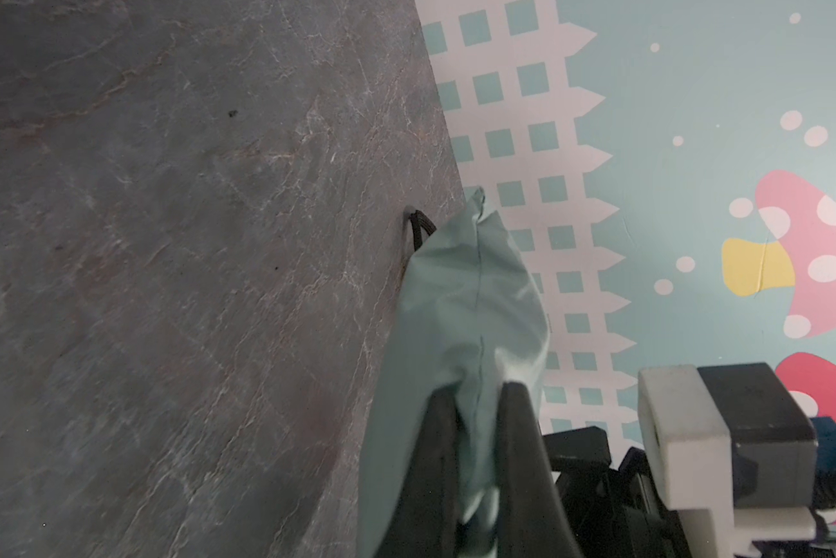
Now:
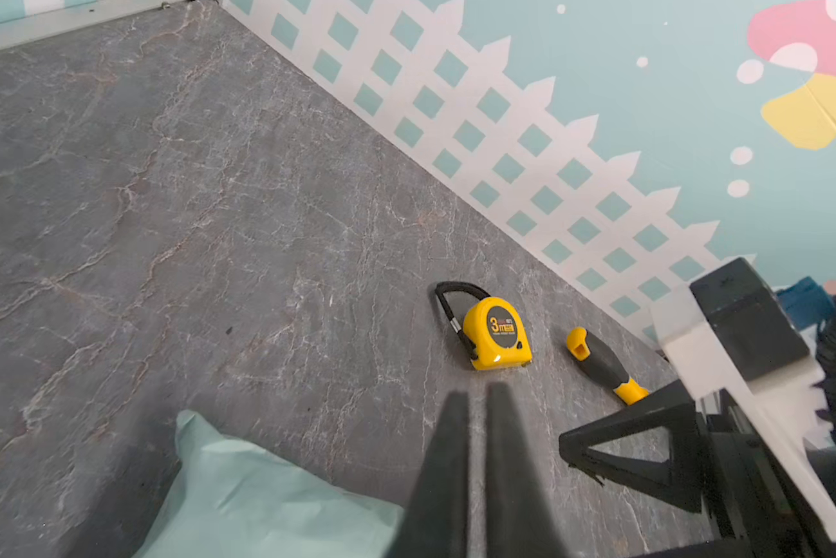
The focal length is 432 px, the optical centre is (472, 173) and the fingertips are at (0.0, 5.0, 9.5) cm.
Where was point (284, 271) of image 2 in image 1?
[305, 89]
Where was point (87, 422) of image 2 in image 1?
[15, 104]
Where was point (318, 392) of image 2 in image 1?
[290, 254]
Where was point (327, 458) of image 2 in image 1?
[275, 338]
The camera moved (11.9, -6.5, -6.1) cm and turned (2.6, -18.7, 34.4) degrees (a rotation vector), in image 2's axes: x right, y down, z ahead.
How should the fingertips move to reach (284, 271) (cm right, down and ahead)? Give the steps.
Same point in image 1: (305, 89)
Lens distortion: small
Without the rotation = (305, 89) rotated by (-2.6, 18.7, -34.4) degrees = (436, 175)
Parallax in x = 436 - 284 = 152 px
Pixels from centre = 436 - 472 = -36 px
Depth = (focal length · move right - pixels from centre · move ahead) / parallax = (432 · 11.9 - (-36) · (-6.1)) / 152 = (5140.8 - 219.6) / 152 = 4921.2 / 152 = 32.4 cm
Right of the camera ≈ -14.1 cm
Down from the camera ≈ 6.9 cm
From the fingertips = (right, down, depth) - fingertips = (-14.1, 6.9, 32.4) - (0.0, 5.0, 9.5) = (-14.1, 1.9, 22.9) cm
Would closing now pinch that exact spot? no
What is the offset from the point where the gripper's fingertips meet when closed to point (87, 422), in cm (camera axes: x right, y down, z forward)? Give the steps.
Same point in image 1: (15, 104)
Lens distortion: small
Without the rotation = (15, 104) rotated by (-2.6, 18.7, -34.4) degrees = (271, 312)
Parallax in x = 271 - 87 = 184 px
Pixels from centre = 271 - 472 = -201 px
Depth = (focal length · move right - pixels from centre · move ahead) / parallax = (432 · 11.9 - (-201) · (-6.1)) / 184 = (5140.8 - 1226.1) / 184 = 3914.7 / 184 = 21.3 cm
Right of the camera ≈ -19.0 cm
Down from the camera ≈ 11.6 cm
From the fingertips = (right, down, depth) - fingertips = (-19.0, 11.6, 21.3) - (0.0, 5.0, 9.5) = (-19.0, 6.6, 11.8) cm
Would closing now pinch that exact spot? no
